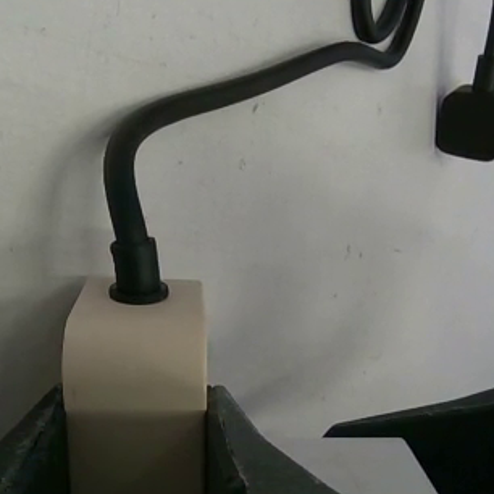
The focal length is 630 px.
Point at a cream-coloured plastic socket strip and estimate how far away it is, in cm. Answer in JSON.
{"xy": [133, 359], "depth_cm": 12.0}
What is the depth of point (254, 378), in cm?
23.4
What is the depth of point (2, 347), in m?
0.14
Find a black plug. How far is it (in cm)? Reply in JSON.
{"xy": [475, 115], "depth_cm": 32.5}
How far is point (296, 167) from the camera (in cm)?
22.9
